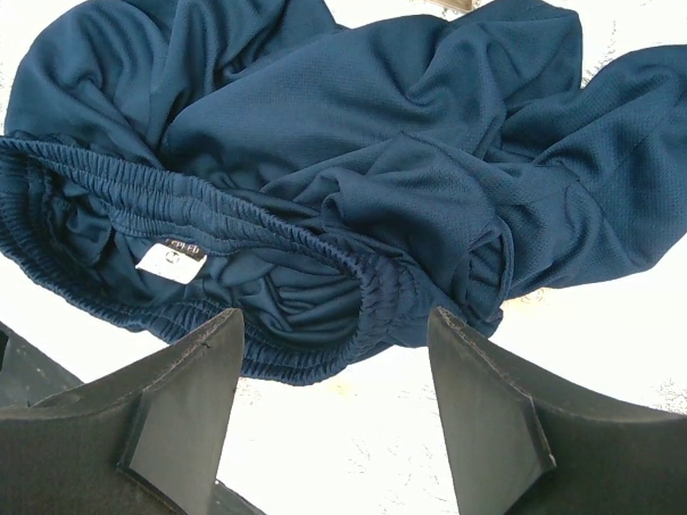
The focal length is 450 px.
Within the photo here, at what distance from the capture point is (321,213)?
0.254m

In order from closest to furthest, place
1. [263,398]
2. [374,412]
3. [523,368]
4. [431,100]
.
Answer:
[523,368], [431,100], [374,412], [263,398]

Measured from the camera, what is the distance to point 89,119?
266 mm

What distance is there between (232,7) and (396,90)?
4.27 inches

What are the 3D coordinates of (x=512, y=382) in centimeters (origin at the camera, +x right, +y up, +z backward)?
(3.2, -2.4, -8.5)

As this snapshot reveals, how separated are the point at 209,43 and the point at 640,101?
0.222 meters

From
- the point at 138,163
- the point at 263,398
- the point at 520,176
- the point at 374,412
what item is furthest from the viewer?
the point at 263,398

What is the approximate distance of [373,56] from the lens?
23.8 cm

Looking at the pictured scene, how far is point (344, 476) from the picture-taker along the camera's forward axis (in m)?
0.305

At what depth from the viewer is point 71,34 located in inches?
10.68

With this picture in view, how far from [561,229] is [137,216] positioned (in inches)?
9.31

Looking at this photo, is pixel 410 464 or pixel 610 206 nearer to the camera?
pixel 610 206

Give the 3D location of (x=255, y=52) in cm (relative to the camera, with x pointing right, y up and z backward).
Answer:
(-5.4, 12.6, -27.4)

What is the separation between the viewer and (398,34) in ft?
0.792

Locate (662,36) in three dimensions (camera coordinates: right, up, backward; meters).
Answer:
(0.161, 0.111, -0.225)

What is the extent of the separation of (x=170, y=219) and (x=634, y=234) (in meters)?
0.255

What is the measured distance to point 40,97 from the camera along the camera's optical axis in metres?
0.275

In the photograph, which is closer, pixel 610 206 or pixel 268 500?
pixel 610 206

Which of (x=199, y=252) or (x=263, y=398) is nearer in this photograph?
(x=199, y=252)

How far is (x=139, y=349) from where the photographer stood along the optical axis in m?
0.349

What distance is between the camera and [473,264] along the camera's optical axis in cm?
20.9

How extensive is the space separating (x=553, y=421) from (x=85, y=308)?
268mm

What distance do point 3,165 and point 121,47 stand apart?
104 millimetres
